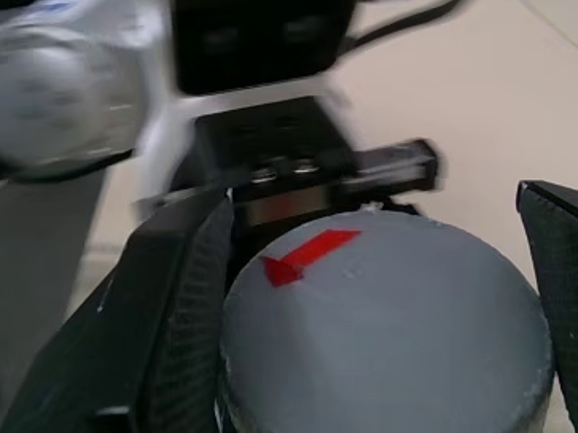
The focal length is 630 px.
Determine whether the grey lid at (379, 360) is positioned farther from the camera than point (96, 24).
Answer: No.
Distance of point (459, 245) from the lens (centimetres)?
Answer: That's 10.2 cm.
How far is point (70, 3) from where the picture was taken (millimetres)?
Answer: The depth is 228 mm.
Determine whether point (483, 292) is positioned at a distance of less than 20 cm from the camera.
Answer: Yes.
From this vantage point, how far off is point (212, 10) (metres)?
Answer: Maybe 0.128 m.
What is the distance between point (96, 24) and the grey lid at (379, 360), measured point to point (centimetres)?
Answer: My estimate is 18.4 cm.
